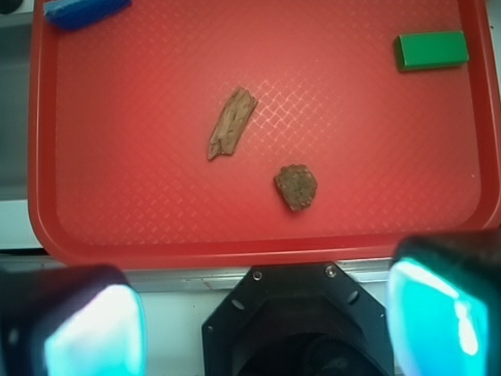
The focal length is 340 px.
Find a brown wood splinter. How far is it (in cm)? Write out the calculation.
Position in the image: (230, 124)
Edge pixels: (214, 158), (247, 91)
Span in pixels = sqrt((247 - 214)**2 + (158 - 91)**2) = 75 px
True span ~ 6.5 cm
Depth = focal length * true span / span in pixels = 340 * 6.5 / 75 = 29.5 cm
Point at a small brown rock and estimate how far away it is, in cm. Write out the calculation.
Position in the image: (295, 187)
Edge pixels: (284, 166), (310, 205)
Span in pixels = sqrt((310 - 284)**2 + (205 - 166)**2) = 47 px
True span ~ 3.9 cm
Depth = focal length * true span / span in pixels = 340 * 3.9 / 47 = 28.2 cm
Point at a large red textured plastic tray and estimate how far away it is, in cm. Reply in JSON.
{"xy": [263, 223], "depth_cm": 29.2}
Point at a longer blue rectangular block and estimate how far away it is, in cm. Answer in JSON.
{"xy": [87, 4], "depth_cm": 28.8}
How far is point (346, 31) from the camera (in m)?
0.308
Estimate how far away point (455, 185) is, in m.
0.298
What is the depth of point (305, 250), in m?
0.278
